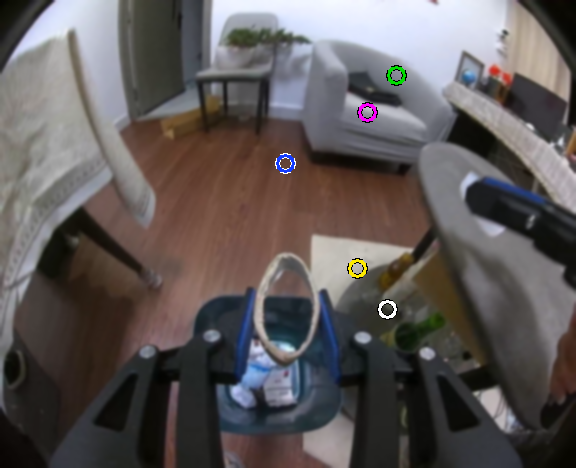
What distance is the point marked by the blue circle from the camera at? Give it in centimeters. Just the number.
108.1
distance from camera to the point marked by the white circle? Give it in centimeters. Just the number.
49.9
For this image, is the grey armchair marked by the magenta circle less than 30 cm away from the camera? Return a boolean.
False
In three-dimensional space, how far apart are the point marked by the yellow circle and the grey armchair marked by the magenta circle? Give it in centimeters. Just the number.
67.7
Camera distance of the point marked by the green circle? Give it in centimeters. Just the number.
93.1
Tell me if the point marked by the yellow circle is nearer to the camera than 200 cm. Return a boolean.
True
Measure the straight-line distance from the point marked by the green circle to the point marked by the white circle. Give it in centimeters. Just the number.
129.8
